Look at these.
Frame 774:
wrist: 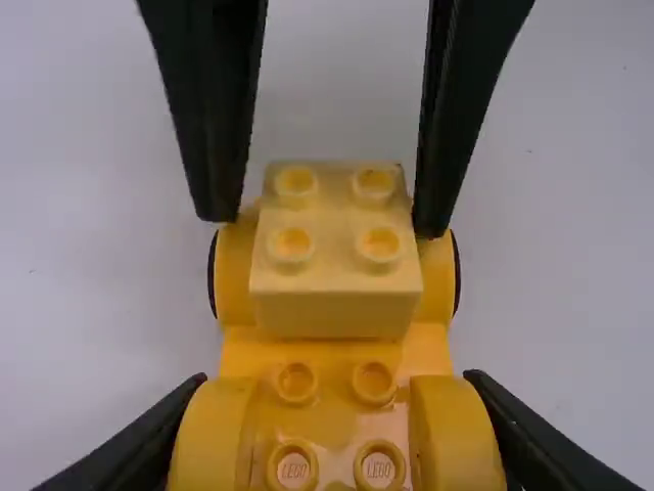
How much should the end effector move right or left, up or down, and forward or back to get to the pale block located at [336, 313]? left 0 millimeters, then up 27 millimeters, then back 5 millimeters
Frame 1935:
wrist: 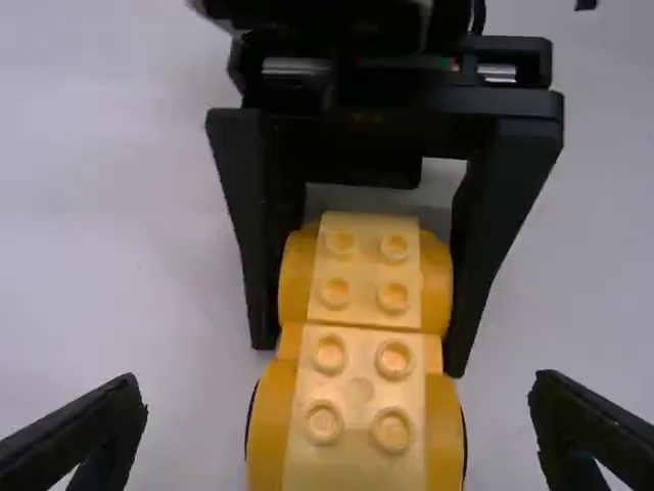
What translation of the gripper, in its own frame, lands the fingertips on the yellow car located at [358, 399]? right 5 millimeters, then down 7 millimeters, then forward 5 millimeters
